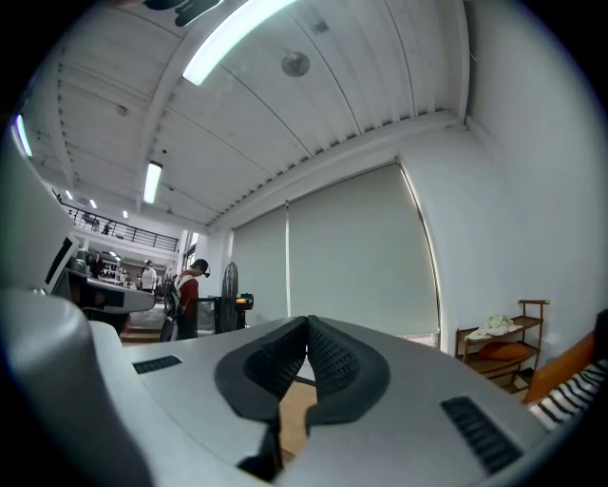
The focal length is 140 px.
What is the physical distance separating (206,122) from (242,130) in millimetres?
550

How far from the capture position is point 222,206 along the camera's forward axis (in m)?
3.57

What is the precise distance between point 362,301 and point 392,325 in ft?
1.48

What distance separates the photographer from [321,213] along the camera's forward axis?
7.632 feet

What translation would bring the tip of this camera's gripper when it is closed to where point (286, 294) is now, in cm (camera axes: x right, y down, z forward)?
(-28.0, 82.6, 223.7)

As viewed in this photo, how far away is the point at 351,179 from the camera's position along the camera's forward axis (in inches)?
84.45

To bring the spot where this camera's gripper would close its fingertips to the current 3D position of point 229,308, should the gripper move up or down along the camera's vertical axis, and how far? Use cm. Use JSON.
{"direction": "down", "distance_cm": 69.2}

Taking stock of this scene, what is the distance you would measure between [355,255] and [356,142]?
1693 millimetres

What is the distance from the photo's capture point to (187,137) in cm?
159.9

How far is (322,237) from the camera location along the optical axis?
2.20 m

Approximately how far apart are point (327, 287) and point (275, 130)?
2383 millimetres

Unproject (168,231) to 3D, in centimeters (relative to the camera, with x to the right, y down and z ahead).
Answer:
(-721.2, -56.0, 608.2)

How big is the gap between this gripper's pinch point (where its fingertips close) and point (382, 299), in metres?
1.79

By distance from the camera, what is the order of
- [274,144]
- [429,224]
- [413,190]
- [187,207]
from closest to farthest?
1. [429,224]
2. [413,190]
3. [274,144]
4. [187,207]

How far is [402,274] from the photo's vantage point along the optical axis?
1450 mm

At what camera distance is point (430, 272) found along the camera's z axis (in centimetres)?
126.9

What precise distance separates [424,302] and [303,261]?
1.72m

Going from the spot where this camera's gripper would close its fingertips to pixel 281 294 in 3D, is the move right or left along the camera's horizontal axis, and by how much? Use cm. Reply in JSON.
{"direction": "left", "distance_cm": 37.0}

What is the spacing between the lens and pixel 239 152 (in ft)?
6.85

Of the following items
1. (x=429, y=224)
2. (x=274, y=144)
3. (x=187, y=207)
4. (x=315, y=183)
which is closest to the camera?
(x=429, y=224)

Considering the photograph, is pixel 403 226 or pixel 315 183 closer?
pixel 403 226

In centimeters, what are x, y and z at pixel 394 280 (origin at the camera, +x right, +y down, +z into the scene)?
(105.1, 43.9, 148.2)

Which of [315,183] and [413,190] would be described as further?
[315,183]

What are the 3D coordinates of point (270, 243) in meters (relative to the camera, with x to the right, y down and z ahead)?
(-0.674, 0.039, 2.888)

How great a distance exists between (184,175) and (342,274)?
3.48 metres

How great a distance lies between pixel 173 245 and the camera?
6.31 m

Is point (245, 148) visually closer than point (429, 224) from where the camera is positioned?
No
